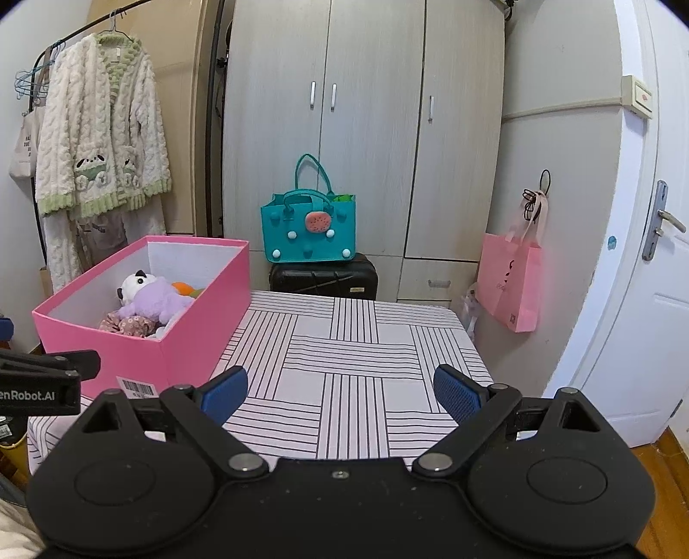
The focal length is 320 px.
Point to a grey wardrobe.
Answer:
(366, 108)

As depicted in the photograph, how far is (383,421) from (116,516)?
1.067ft

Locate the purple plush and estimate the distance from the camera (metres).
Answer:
[157, 303], 0.372 metres

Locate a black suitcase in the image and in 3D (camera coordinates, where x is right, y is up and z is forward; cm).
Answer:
[323, 277], at (-5.0, 6.5, 103.3)

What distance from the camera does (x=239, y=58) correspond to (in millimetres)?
874

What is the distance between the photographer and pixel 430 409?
0.352 metres

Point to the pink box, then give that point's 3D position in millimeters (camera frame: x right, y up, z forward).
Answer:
(190, 327), at (-150, -30, 299)

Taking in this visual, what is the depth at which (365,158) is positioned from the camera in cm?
108.3

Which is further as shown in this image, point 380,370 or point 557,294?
point 557,294

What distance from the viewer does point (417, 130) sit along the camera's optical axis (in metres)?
1.041

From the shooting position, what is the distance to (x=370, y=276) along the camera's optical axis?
1064 millimetres

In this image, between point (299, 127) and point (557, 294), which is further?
point (299, 127)

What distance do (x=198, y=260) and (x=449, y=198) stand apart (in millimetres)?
995

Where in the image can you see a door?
(646, 258)

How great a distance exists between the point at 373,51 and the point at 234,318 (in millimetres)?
1050

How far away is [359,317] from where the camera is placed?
0.532 meters

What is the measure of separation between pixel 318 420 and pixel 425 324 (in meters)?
0.279

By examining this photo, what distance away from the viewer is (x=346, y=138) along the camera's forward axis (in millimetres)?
1044

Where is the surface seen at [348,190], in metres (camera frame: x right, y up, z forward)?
(0.034, 0.396, 1.134)

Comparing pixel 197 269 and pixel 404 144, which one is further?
pixel 404 144

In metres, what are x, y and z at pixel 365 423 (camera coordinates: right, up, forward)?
(0.028, -0.136, 0.329)

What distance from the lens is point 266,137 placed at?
1021 mm

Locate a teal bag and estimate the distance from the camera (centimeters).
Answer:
(308,230), 97.8 centimeters
